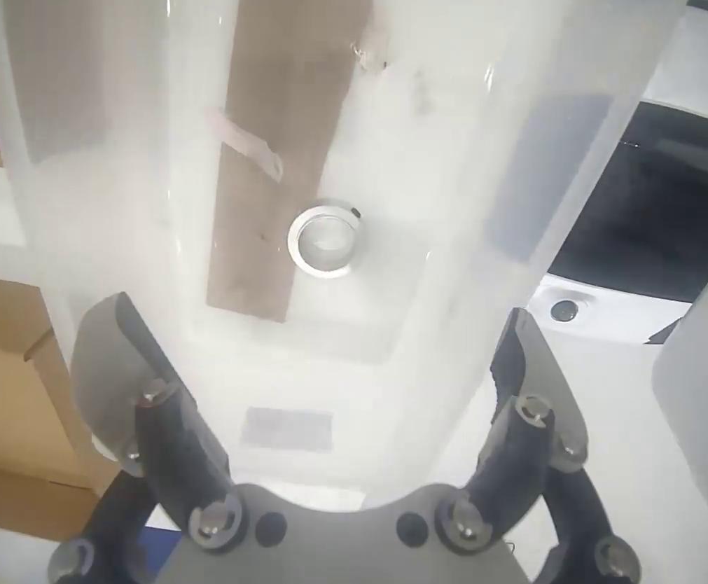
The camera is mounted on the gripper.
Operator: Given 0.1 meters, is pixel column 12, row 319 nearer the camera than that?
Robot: no
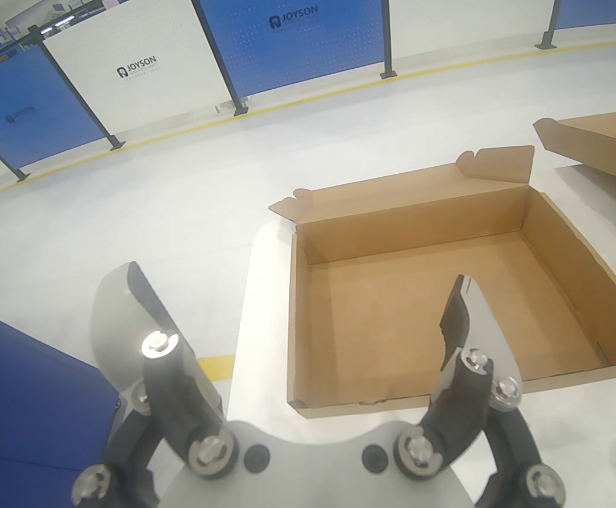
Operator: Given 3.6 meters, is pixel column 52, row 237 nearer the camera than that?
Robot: yes
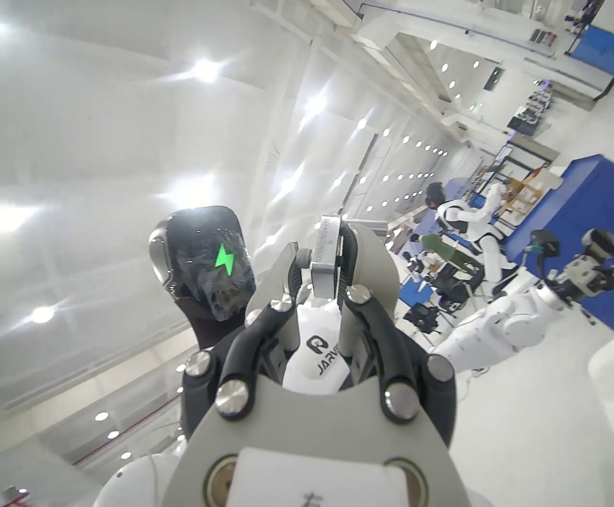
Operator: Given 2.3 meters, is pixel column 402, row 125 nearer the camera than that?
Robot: no
